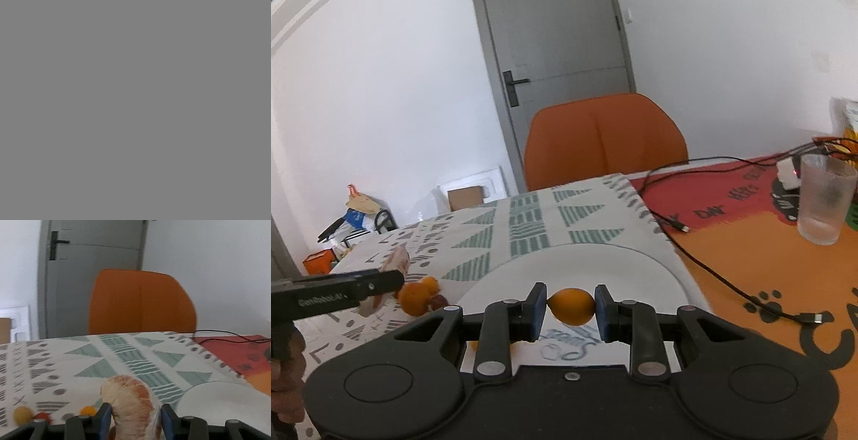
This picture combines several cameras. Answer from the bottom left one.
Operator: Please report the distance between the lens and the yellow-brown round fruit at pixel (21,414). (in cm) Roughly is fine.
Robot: 21
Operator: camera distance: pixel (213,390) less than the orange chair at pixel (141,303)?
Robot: Yes
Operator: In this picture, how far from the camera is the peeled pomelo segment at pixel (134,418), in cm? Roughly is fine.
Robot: 12
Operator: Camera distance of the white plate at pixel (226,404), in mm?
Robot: 280
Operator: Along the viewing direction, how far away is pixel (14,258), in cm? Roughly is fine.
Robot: 129
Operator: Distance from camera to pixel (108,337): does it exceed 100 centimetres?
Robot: No
